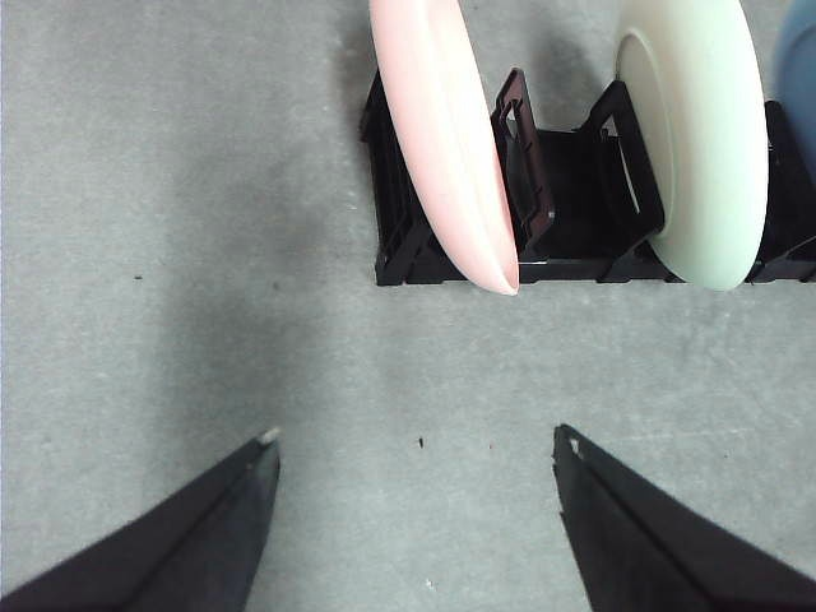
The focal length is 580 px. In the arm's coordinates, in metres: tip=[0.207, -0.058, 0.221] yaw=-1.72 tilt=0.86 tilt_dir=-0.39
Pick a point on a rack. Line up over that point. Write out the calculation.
Rack: at (573, 242)
Going straight down, the gripper lands at: (314, 535)
Error right in the image ≈ 0.156 m
Error up in the image ≈ 0.185 m
Image right, in the arm's axes = (cos(yaw), sin(yaw)) = (cos(-1.72), sin(-1.72)) = (-0.149, -0.989)
Image up, in the arm's axes = (-sin(yaw), cos(yaw)) = (0.989, -0.149)
Move = error right * image right + error up * image up = 0.156 * (-0.149, -0.989) + 0.185 * (0.989, -0.149) = (0.160, -0.182) m
Goal = tip + move = (0.207, -0.058) + (0.160, -0.182) = (0.367, -0.240) m
Length of the move = sqrt(0.160^2 + (-0.182)^2) = 0.242 m
Lined up before the move (within 0.02 m)? 0.242 >= 0.02, so no
